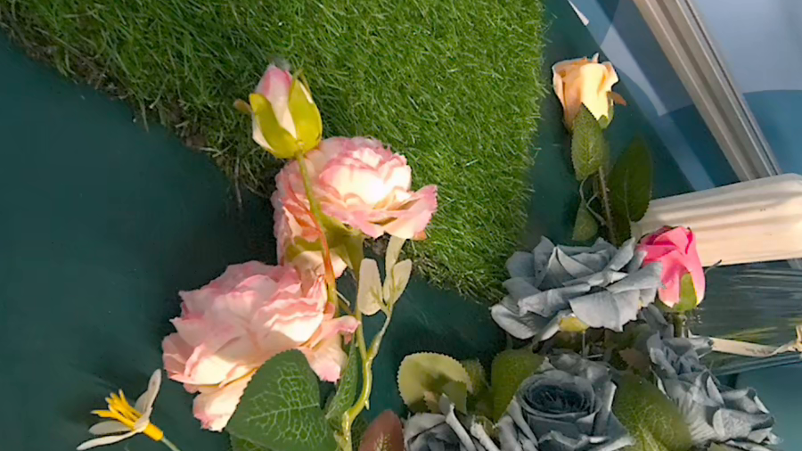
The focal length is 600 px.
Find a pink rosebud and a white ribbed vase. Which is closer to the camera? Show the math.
Pink rosebud: at (257, 315), depth: about 21.8 cm
White ribbed vase: at (773, 217), depth: about 41.2 cm
Compare the depths: 21.8 < 41.2
Closer: pink rosebud
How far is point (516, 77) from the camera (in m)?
0.404
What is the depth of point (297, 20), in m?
0.281
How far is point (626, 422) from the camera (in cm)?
30.9
